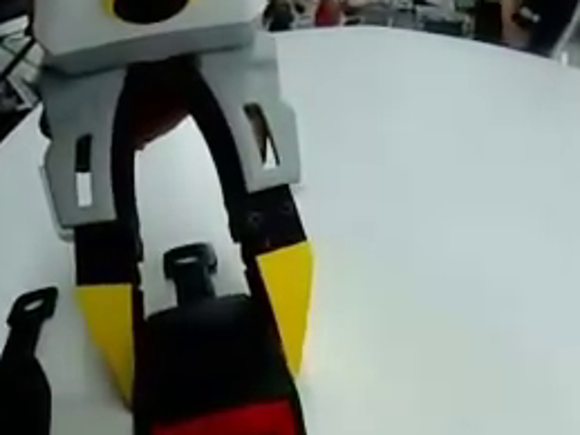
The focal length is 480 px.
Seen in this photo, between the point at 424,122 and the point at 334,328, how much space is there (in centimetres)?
34.5

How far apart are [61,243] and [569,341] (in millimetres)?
312

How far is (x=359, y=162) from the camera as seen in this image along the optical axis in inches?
14.91

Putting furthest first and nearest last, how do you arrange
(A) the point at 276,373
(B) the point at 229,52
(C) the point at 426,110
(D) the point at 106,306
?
(C) the point at 426,110, (B) the point at 229,52, (D) the point at 106,306, (A) the point at 276,373

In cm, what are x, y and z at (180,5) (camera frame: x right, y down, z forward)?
(-3.1, -6.7, 13.3)

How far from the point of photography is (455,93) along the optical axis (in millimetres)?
616

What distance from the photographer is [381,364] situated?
175 mm

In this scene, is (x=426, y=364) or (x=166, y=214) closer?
(x=426, y=364)

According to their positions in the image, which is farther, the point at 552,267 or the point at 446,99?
the point at 446,99

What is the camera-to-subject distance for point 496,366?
0.17 meters

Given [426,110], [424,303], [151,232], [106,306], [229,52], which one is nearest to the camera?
[106,306]

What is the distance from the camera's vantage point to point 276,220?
0.575 feet

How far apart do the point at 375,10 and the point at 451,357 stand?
5.24 meters

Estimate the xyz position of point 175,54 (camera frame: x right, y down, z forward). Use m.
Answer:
(-0.043, -0.067, 0.178)

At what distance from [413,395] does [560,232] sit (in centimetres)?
17.4

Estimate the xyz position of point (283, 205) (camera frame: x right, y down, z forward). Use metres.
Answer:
(-0.002, -0.005, 0.178)

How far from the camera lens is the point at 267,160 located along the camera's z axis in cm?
18.2

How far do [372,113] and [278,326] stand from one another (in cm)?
39.8

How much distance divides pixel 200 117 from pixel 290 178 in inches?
1.78

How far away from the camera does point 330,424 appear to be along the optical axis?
0.493ft

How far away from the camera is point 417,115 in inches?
19.99

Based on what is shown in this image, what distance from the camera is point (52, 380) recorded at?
0.589 feet
